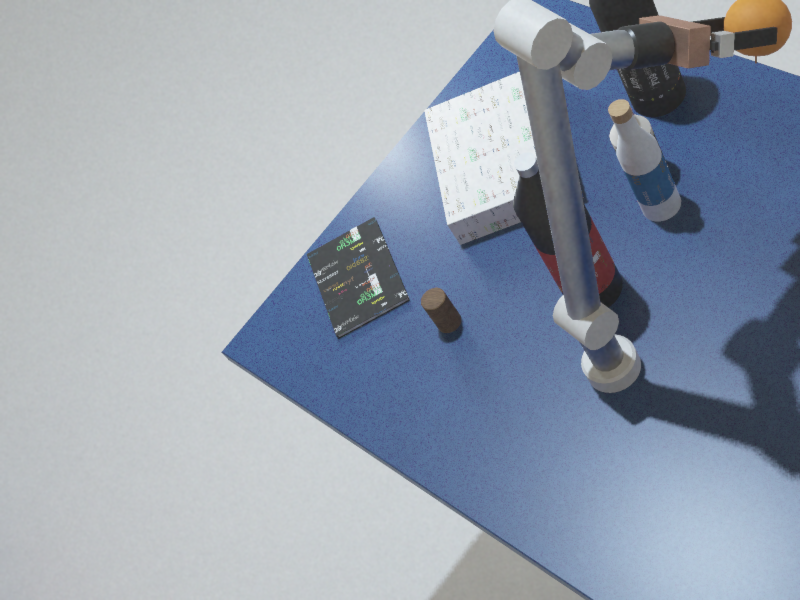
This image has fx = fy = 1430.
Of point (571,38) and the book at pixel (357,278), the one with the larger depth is the book at pixel (357,278).
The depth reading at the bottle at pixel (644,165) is 203 centimeters.
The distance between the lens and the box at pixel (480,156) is 227 centimeters.
